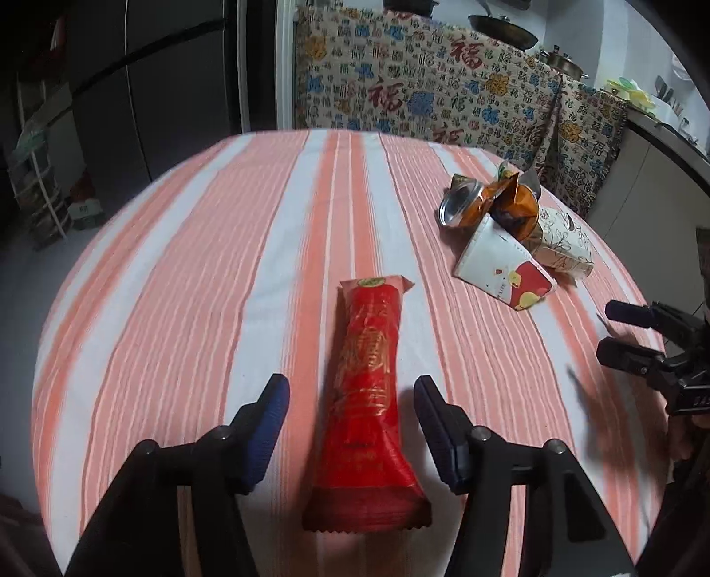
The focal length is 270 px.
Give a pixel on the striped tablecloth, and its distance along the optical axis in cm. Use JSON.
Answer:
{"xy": [199, 289], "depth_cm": 15.2}

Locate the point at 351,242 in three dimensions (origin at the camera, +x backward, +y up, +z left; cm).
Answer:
(-19.0, 4.6, -0.1)

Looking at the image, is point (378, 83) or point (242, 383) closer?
point (242, 383)

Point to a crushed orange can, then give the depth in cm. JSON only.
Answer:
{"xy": [466, 206], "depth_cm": 18.0}

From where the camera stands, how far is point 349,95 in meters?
0.669

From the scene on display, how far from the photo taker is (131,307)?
0.447ft

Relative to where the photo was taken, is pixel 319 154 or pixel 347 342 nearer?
pixel 347 342

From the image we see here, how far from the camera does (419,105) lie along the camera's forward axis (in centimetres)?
68.5

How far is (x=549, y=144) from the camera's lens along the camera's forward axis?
67.1 centimetres

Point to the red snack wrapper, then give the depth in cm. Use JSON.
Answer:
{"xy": [365, 399], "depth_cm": 9.8}

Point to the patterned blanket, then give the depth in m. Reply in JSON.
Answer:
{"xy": [422, 89], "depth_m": 0.638}

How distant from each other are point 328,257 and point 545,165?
3.595 feet

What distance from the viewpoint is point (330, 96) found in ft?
2.191

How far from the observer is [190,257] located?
0.552 ft

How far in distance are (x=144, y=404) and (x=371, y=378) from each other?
0.378 ft

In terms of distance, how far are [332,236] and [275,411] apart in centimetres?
13.3

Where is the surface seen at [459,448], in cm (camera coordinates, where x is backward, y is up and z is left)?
(-7.1, -4.4, -3.4)

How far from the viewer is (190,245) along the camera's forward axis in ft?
0.577

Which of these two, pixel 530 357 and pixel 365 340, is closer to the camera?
pixel 365 340

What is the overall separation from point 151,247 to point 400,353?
20.3 centimetres

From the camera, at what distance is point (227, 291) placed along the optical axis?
0.152 m
